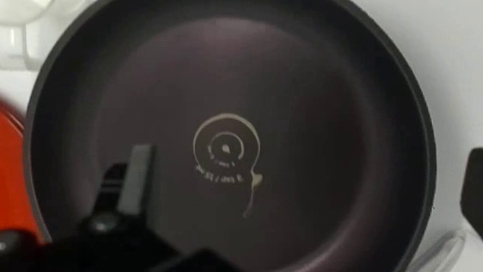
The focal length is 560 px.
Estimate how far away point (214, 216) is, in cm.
48.9
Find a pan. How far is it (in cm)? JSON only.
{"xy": [225, 65], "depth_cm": 46.3}
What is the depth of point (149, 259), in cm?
10.3
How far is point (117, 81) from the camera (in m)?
0.482
